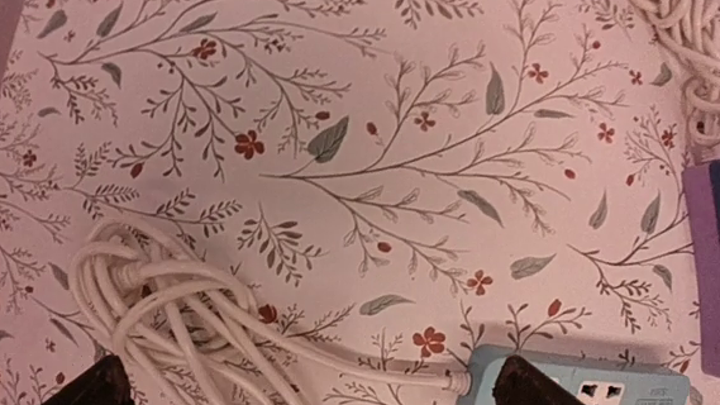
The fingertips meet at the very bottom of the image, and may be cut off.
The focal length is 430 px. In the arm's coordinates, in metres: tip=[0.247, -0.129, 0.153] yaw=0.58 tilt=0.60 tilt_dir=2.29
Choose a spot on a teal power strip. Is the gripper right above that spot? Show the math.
Teal power strip: pixel (642, 398)
Spot straight below the gripper: (338, 298)
Gap right in the image ≈ 0.191 m
Gap up in the image ≈ -0.072 m
Image right, in the arm's axes = (cos(yaw), sin(yaw)) = (cos(0.58), sin(0.58)) = (0.836, 0.548)
Image up, in the arm's axes = (-sin(yaw), cos(yaw)) = (-0.548, 0.836)
Move = gap right × image right + gap up × image up = 0.191 × (0.836, 0.548) + (-0.072) × (-0.548, 0.836) = (0.199, 0.044) m
Goal = tip + move = (0.247, -0.129) + (0.199, 0.044) = (0.446, -0.085) m
Length of the move = √(0.199² + 0.044²) = 0.204 m
Lined up (within 0.02 m)? 0.204 ≥ 0.02, so no
